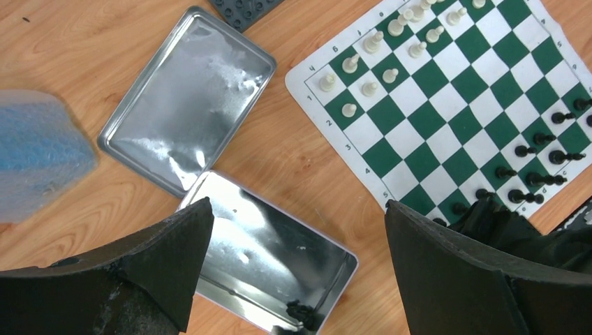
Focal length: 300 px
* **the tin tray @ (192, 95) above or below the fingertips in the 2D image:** above
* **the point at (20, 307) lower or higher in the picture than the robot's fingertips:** lower
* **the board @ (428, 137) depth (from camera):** 0.374m
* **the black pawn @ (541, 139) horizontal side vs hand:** right
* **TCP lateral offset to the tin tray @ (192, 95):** 0.124m to the left
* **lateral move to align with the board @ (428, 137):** 0.158m to the right
